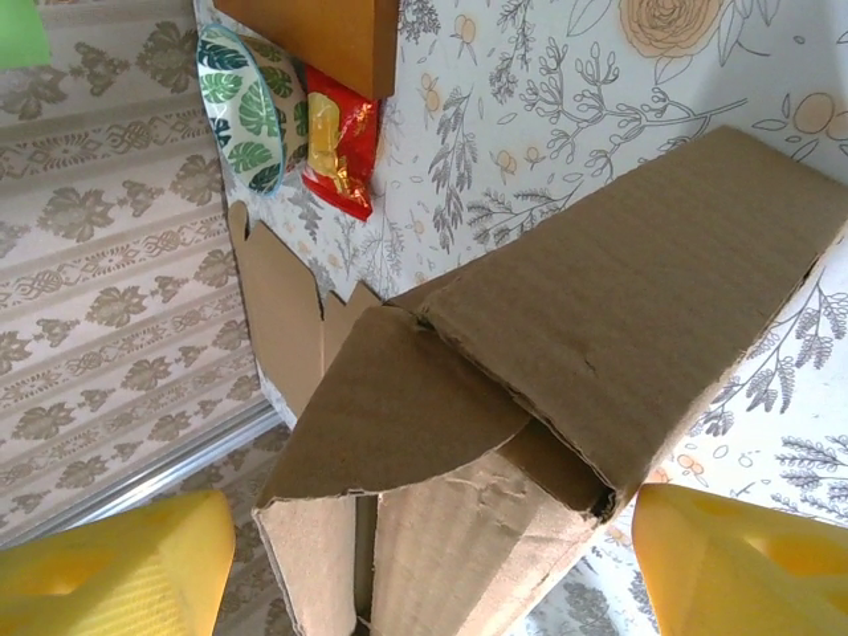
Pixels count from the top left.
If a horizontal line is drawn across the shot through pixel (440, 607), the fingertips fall above it.
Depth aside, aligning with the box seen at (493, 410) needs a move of 11 mm to the right and 16 mm up.
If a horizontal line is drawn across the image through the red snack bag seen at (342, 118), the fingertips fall below it.
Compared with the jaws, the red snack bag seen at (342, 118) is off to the left.
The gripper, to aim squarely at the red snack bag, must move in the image up.
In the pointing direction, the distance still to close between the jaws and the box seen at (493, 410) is 10 mm.
